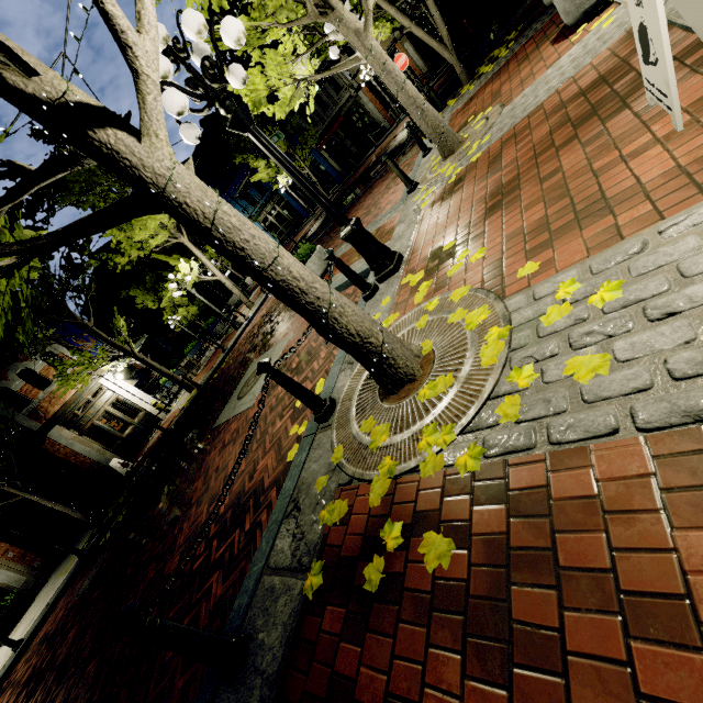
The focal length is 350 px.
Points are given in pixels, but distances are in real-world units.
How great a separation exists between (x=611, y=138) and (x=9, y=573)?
1818 cm

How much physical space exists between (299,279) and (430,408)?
1265 mm

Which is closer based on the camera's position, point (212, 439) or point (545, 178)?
point (545, 178)

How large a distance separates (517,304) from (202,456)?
673 centimetres

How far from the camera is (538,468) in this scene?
1.63 metres

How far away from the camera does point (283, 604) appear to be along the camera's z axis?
2.33m

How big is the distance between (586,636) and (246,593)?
7.86ft

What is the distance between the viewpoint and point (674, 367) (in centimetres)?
144

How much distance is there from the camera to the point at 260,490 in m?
4.05

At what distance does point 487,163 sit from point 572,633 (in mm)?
5166

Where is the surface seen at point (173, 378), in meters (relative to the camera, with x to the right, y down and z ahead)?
(-7.24, 1.09, 14.26)

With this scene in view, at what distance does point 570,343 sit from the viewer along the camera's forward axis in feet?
6.24

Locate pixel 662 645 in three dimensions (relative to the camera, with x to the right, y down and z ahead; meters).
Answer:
(0.92, 0.87, 1.04)

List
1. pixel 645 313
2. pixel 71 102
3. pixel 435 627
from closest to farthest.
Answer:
pixel 435 627 → pixel 645 313 → pixel 71 102

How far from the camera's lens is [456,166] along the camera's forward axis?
18.9 feet

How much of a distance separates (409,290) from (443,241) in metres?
0.78

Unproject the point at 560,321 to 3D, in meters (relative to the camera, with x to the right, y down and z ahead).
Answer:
(1.22, -0.18, 2.05)

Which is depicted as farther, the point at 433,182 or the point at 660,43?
the point at 433,182

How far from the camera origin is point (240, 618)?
8.43 feet

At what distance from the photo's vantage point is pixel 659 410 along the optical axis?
1388 millimetres

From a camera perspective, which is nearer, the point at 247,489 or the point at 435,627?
the point at 435,627

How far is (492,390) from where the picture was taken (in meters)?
2.11

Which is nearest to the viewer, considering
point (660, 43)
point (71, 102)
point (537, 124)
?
point (71, 102)
